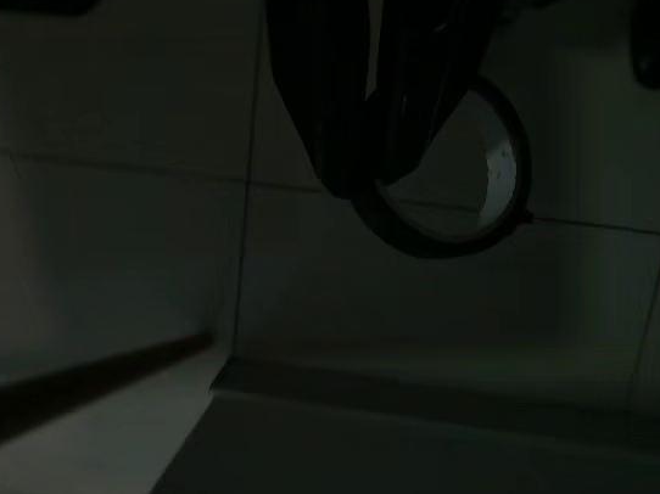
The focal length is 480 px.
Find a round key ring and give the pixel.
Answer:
[468,195]

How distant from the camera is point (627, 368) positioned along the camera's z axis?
0.70m

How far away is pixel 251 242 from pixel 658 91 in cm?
58.4

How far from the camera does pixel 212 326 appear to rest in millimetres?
757

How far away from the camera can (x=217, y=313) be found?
75.3 centimetres

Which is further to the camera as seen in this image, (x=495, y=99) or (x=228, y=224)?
(x=228, y=224)

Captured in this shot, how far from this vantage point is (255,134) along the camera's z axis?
2.261 feet

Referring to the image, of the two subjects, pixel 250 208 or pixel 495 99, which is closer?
pixel 495 99

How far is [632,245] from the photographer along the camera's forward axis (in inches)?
26.03

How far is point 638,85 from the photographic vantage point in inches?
24.51

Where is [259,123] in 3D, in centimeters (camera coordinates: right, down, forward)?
(-10.0, -17.6, 68.5)

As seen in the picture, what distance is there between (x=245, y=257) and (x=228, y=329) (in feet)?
0.39

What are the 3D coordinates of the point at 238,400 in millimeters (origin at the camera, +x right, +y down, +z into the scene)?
(-124, 208, 649)

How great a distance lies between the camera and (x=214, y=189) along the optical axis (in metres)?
0.72

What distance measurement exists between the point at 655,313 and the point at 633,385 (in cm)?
11.0

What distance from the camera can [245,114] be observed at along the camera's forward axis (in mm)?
686

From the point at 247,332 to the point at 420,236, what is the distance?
685 millimetres
